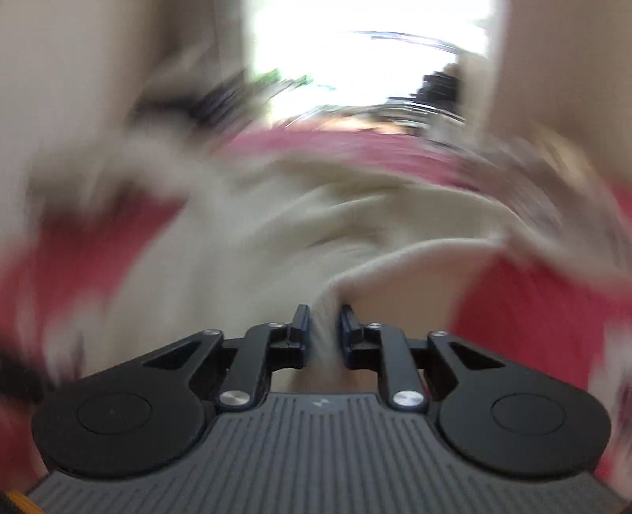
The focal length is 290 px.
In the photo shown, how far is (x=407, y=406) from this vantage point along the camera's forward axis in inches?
2.10

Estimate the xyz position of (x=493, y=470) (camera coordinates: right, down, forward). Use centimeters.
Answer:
(3.0, 3.9, 3.3)

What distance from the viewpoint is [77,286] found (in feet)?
0.81

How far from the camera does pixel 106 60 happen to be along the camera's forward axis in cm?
102.2

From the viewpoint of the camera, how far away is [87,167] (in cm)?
32.4

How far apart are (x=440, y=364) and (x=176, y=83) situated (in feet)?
2.58

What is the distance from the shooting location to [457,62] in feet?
4.99

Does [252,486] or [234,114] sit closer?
[252,486]

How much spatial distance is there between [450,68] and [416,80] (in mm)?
301

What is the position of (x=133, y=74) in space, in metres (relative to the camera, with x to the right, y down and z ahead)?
(-1.122, -1.030, 1.251)

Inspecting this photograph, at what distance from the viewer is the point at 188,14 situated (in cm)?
116.6

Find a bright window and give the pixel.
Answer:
(367, 51)

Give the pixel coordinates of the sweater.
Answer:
(277, 237)

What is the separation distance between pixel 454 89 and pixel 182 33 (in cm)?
178.0

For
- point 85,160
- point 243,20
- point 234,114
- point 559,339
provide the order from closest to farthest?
point 559,339 → point 85,160 → point 234,114 → point 243,20

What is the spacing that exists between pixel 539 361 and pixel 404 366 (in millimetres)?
197

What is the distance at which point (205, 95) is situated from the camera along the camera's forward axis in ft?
2.02

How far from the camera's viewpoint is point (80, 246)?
1.004 feet

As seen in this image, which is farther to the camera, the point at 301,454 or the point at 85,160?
the point at 85,160
